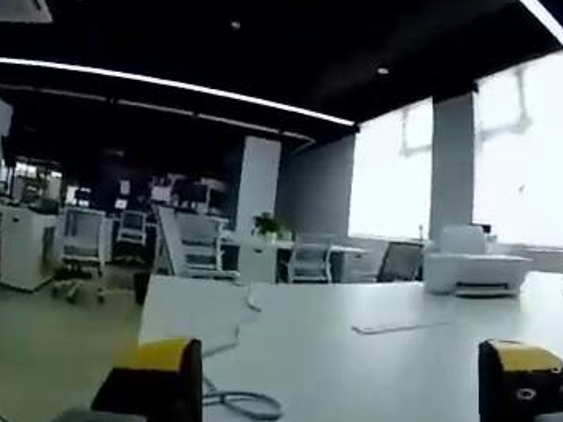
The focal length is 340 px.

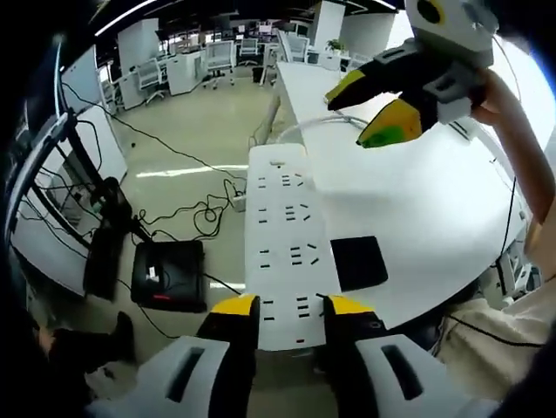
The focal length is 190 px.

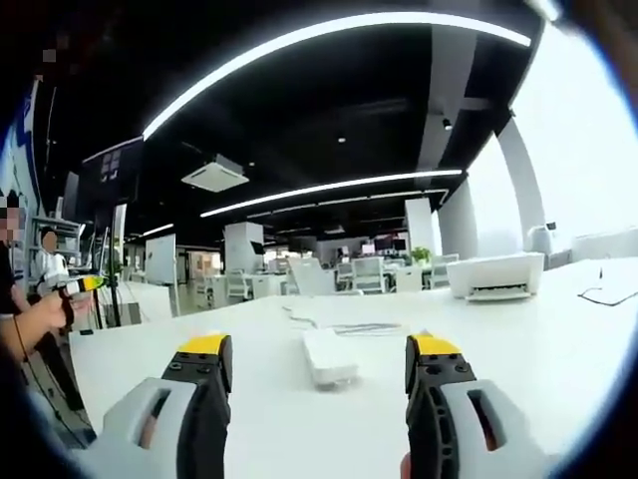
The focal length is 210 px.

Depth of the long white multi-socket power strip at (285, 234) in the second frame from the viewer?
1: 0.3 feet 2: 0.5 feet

2

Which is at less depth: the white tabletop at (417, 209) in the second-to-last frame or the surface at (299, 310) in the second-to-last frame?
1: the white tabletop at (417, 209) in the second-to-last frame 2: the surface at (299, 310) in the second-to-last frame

2

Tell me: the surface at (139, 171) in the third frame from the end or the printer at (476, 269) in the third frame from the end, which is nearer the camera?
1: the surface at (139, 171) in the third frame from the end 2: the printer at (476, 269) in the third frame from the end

2

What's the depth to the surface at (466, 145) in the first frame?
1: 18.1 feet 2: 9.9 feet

2

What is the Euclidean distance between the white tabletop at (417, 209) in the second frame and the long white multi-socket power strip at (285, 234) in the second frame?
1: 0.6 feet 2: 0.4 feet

1

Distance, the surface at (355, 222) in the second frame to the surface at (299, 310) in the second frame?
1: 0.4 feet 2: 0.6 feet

1

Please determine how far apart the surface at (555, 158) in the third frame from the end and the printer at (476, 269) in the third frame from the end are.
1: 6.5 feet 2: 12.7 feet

1

